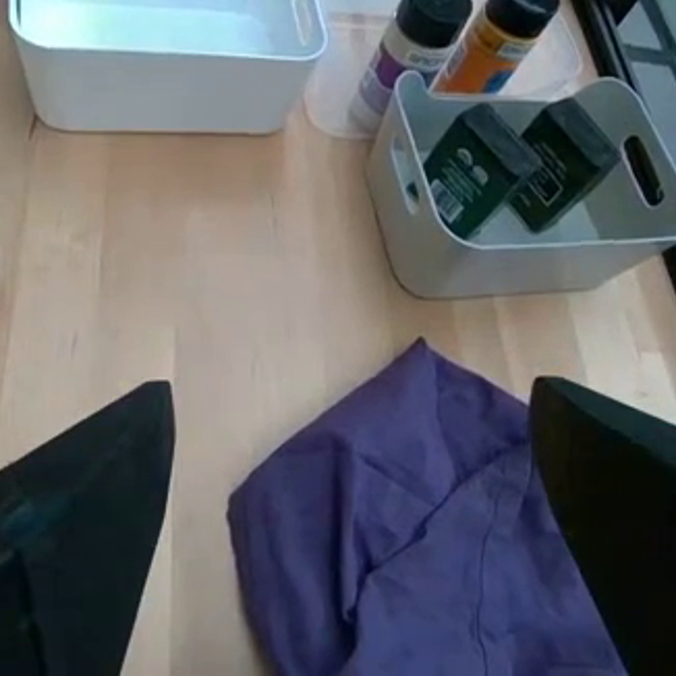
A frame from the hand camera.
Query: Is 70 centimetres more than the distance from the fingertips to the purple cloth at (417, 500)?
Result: Yes.
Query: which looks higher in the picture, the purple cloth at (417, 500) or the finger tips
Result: The finger tips.
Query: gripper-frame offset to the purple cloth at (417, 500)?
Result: 6.6 centimetres to the right, 17.9 centimetres down, 21.4 centimetres forward.
